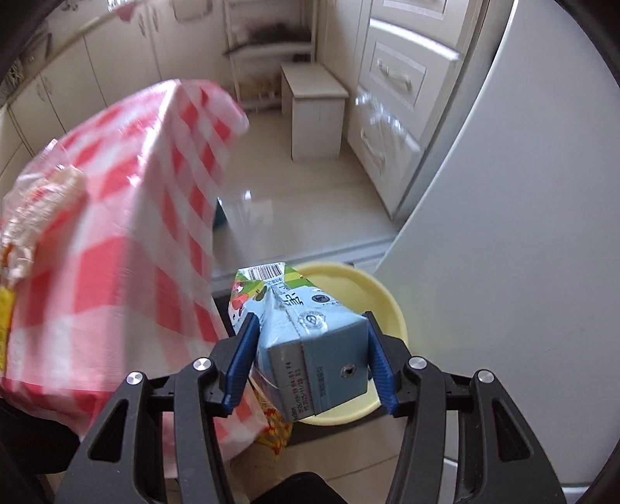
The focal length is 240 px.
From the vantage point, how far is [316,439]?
42.6 cm

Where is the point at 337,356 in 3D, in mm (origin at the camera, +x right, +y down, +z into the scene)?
(12, 41, 94)

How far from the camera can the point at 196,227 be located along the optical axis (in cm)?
36.0

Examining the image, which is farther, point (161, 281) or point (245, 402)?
point (245, 402)

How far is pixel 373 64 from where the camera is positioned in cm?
44.0

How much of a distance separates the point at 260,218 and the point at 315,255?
195mm

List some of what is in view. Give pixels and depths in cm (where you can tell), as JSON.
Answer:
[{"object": "yellow round bin", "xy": [349, 279], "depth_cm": 34.3}, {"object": "blue drink carton", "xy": [300, 337], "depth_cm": 9.1}, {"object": "white fridge", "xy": [522, 233]}]

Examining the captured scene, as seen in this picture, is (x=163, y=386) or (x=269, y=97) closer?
(x=163, y=386)

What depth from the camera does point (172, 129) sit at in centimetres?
25.0

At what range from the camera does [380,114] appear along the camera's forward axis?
0.490 m

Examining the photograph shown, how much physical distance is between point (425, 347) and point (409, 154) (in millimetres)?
385

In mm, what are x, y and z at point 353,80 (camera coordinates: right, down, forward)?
(133, -546, 569)

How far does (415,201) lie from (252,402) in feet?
1.881

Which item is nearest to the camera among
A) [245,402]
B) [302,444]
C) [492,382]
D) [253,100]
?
[492,382]

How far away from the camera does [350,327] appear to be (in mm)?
95

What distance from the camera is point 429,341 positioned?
0.980 feet

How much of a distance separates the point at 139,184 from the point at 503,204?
0.321 meters

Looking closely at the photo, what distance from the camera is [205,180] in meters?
0.416
